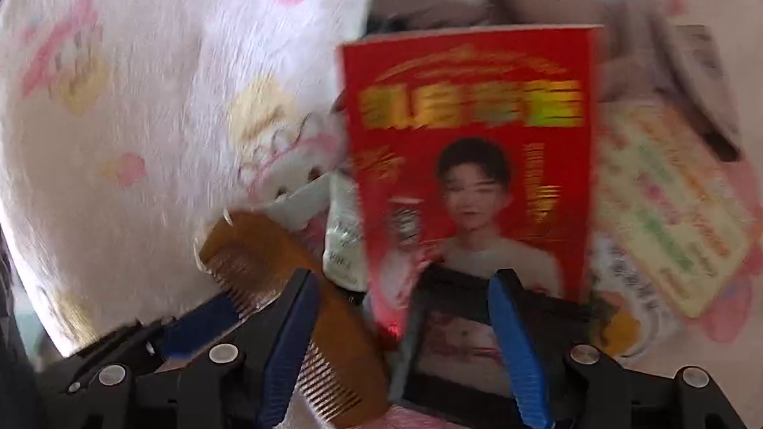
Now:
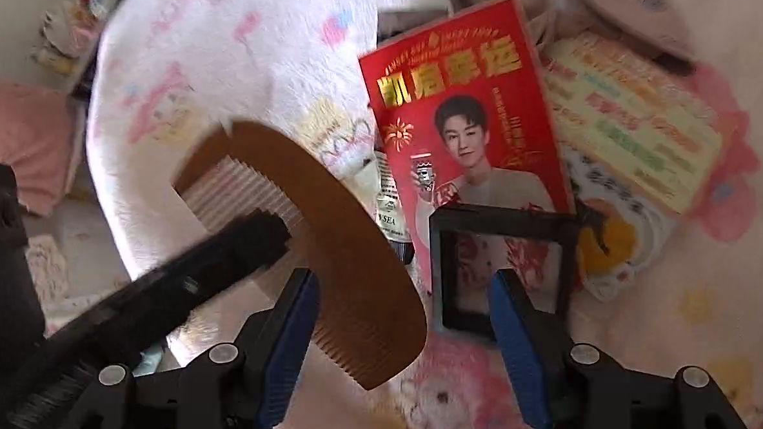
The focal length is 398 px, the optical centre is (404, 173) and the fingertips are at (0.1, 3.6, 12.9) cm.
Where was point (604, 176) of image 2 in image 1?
[628, 270]
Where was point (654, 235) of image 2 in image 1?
[657, 334]
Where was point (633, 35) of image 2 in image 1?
[697, 107]
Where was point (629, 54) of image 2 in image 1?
[690, 132]
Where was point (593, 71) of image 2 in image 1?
[649, 145]
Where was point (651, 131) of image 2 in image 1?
[689, 228]
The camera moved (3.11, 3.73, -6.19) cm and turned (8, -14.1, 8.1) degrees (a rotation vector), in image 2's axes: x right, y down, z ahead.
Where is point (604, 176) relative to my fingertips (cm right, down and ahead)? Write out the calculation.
In image 1: (628, 270)
Lens distortion: too large to triangulate
Estimated depth ≈ 16.4 cm
Right of the camera ≈ 9.0 cm
Down from the camera ≈ 0.2 cm
Offset = (right, down, depth) − fingertips = (9.0, 0.2, 16.4) − (0.1, 3.6, 12.9) = (8.9, -3.4, 3.5) cm
Between the fingers? no
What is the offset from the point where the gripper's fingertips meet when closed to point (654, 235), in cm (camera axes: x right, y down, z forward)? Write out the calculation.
In image 1: (657, 334)
Lens distortion: too large to triangulate
Estimated depth ≈ 15.4 cm
Right of the camera ≈ 11.4 cm
Down from the camera ≈ 2.9 cm
Offset = (right, down, depth) − fingertips = (11.4, 2.9, 15.4) − (0.1, 3.6, 12.9) = (11.3, -0.7, 2.5) cm
Between the fingers? no
